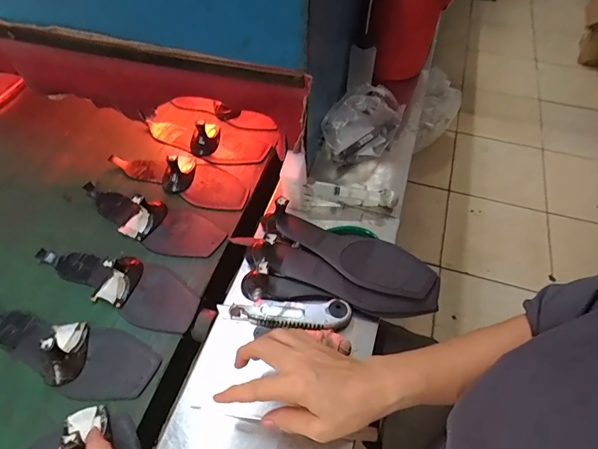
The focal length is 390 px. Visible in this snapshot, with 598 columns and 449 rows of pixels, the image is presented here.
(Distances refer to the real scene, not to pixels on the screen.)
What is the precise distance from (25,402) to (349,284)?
1.326ft

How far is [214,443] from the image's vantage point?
1.353 feet

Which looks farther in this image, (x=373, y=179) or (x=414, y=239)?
(x=414, y=239)

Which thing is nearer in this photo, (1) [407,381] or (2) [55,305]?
(1) [407,381]

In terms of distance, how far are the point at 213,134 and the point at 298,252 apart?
31.8 cm

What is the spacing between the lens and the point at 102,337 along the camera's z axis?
496mm

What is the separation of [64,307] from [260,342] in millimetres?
299

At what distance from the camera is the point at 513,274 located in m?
1.50

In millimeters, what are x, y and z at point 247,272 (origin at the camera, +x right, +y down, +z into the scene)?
(-72, 66, 541)

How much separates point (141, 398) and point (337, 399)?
251 millimetres

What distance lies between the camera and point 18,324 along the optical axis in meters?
0.51

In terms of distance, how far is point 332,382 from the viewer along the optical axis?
13.99 inches

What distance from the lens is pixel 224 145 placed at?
2.312 feet

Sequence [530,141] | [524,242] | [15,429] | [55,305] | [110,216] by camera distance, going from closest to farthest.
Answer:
[15,429], [55,305], [110,216], [524,242], [530,141]

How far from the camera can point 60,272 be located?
22.22 inches

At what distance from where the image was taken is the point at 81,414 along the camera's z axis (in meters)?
0.44

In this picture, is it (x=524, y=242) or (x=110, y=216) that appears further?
(x=524, y=242)

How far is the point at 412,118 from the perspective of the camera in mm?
746

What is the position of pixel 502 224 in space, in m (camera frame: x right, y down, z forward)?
(0.865, 0.001, 1.664)

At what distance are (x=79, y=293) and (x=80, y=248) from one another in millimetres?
87

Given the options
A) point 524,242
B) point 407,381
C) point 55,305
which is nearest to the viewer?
point 407,381

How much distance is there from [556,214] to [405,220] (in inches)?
26.41

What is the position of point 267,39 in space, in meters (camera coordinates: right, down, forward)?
(-0.039, -0.223, 0.473)
